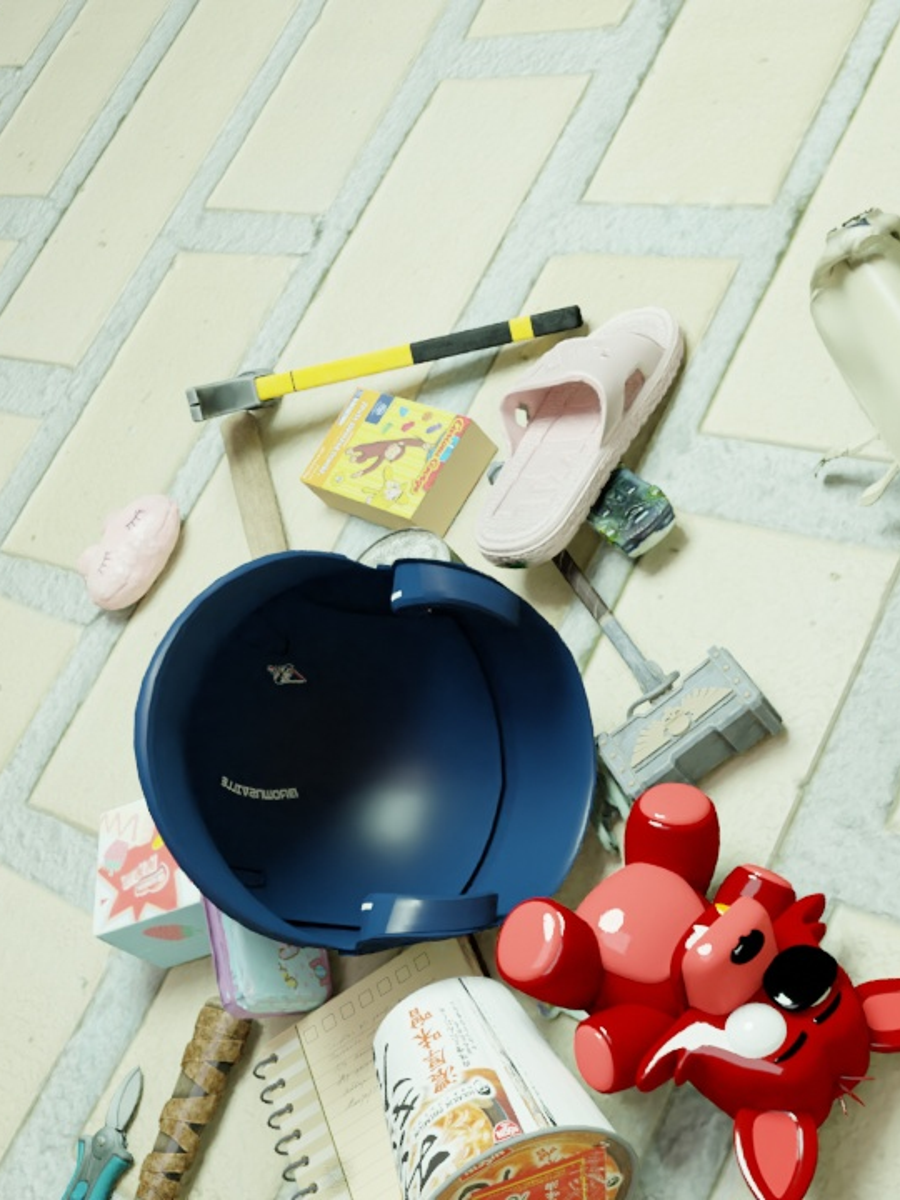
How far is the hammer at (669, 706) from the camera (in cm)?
100.5
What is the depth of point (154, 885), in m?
1.009
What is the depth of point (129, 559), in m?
1.256
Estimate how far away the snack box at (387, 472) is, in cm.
115.9
